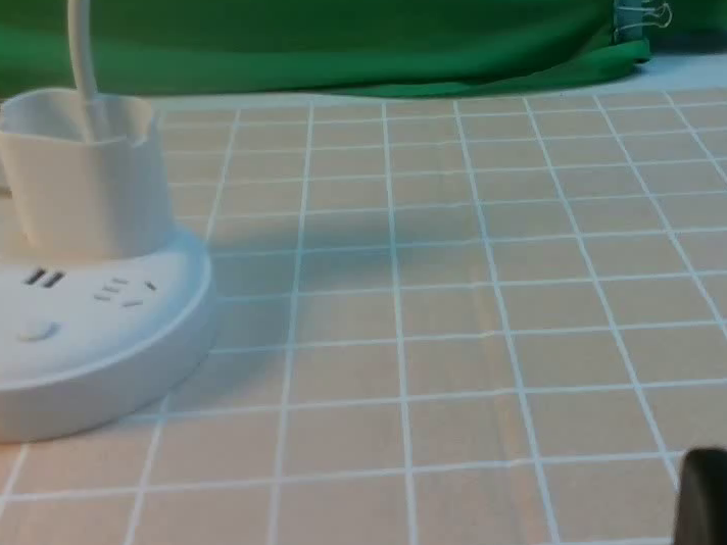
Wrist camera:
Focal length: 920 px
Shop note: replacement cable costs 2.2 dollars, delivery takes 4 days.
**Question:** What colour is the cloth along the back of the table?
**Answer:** Green

**Question:** Measured from the camera, is the spot at (640, 13) farther than the surface at (126, 102)?
**Answer:** yes

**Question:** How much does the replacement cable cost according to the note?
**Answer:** 2.2 dollars

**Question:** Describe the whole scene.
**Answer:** A beige surface with a grid of pale lines fills most of the view, with green fabric hanging behind it. On the left is a round white base with slots, a button and a cup-shaped holder with a pale stem or cable rising from it. A dark object pokes in at the lower right edge.

**Question:** Give me the range from the camera to the surface at (213, 54). Report lengths in meters. Number only.
**Answer:** 0.645

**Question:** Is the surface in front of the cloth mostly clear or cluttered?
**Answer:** The surface is mostly clear, with a lot of empty space.

